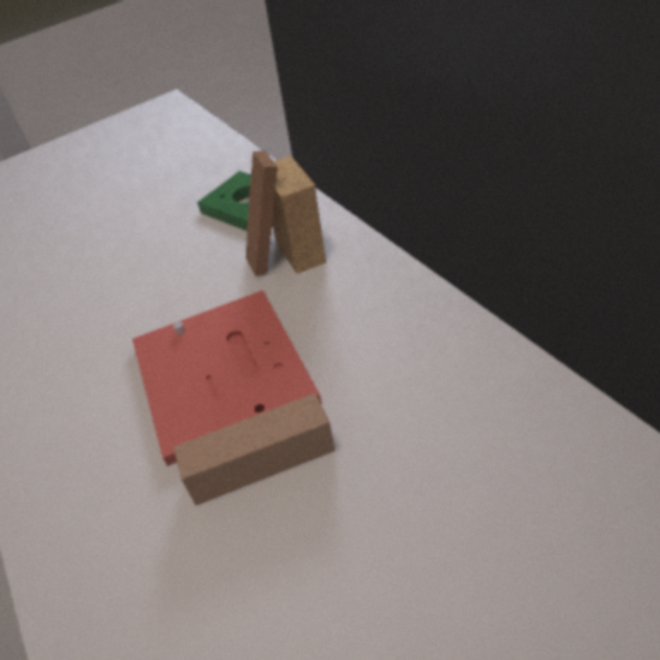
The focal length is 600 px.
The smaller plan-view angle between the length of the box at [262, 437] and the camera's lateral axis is 22 deg.
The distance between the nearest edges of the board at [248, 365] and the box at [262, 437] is 1.7 centimeters.
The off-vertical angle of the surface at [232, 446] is 90 deg.
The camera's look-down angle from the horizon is 46 deg.
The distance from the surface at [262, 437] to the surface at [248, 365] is 12.9 centimeters.
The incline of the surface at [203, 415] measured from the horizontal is 0 deg.
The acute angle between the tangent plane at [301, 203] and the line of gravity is 0 deg.
